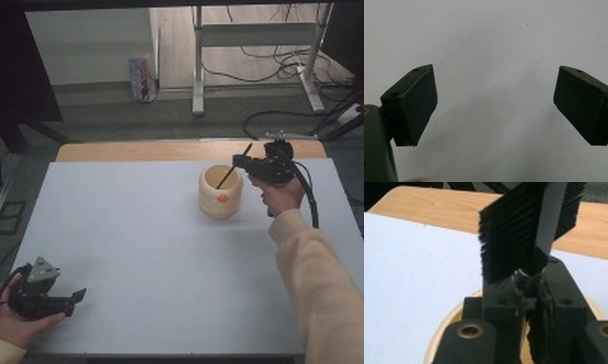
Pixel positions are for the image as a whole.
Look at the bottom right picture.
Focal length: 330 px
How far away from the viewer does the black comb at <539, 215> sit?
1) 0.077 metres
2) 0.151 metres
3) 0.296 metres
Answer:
1
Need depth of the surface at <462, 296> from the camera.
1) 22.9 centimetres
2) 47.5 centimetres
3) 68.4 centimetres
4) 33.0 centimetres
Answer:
4
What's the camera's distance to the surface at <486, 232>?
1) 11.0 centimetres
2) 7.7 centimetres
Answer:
2
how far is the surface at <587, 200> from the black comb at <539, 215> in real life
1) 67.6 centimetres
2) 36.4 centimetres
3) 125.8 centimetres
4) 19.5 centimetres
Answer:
3
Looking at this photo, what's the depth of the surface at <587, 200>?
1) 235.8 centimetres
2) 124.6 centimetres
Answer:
2
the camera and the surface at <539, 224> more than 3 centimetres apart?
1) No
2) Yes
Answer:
2
